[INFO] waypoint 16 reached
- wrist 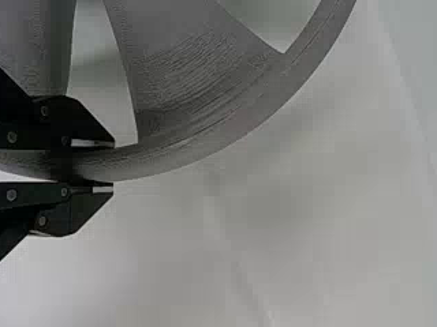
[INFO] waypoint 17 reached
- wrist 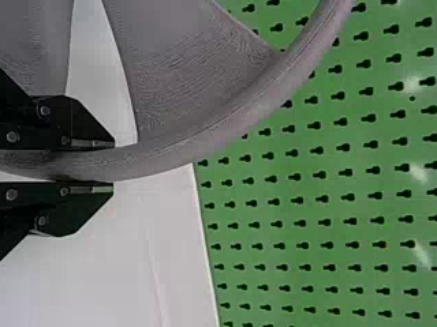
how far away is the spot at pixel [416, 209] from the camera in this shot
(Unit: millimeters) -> 528 mm.
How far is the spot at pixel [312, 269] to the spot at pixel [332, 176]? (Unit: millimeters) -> 205 mm.
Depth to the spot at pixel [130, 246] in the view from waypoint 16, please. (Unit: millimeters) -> 258 mm.
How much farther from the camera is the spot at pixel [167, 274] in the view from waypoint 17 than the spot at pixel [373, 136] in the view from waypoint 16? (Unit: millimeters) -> 195 mm.
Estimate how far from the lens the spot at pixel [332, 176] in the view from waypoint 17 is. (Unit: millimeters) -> 573 mm.
